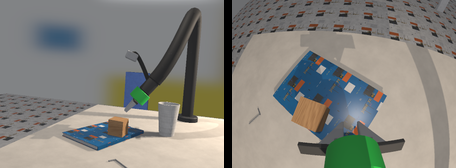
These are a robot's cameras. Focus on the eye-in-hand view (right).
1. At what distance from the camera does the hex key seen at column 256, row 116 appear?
23.6 cm.
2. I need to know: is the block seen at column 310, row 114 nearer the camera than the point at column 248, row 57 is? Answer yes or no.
Yes.
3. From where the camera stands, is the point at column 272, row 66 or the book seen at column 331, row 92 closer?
The book seen at column 331, row 92.
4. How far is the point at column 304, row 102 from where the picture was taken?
18.8 cm.
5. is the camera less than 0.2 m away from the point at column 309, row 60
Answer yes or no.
No.
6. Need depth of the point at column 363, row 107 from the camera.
22.7 cm.
